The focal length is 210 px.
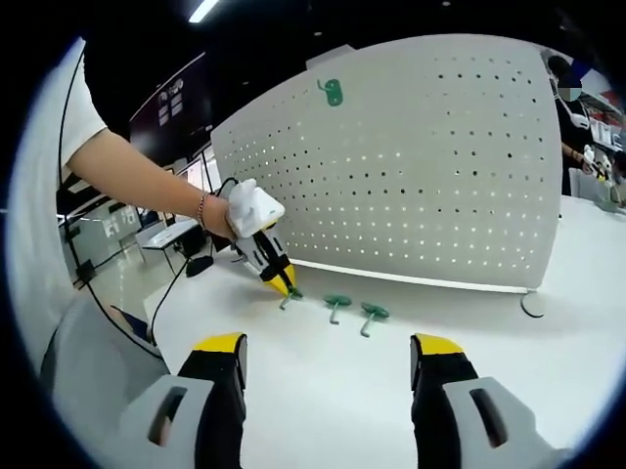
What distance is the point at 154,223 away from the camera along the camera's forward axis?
339.9 cm

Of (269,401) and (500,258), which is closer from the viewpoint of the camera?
(269,401)

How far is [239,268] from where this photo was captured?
0.505 m

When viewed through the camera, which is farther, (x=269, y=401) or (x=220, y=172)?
(x=220, y=172)

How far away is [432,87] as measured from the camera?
180 mm

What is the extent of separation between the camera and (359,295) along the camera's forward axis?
1.066 ft

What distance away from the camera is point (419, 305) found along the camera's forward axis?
0.888 feet

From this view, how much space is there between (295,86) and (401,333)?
0.409 m

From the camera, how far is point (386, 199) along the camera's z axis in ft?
0.951

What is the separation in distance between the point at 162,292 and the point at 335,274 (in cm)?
49.9

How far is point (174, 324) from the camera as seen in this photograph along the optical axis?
1.028ft

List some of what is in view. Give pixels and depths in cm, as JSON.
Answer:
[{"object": "plate", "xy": [421, 166], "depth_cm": 24.1}]

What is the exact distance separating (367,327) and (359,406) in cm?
11.6

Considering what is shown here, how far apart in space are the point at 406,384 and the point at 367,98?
13.97 inches

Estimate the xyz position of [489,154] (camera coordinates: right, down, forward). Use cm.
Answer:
(20.3, -10.5, 17.9)

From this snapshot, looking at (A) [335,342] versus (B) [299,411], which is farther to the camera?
(A) [335,342]

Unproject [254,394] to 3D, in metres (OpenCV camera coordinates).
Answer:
(-0.083, 0.181, 0.182)

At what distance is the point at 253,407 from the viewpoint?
164mm
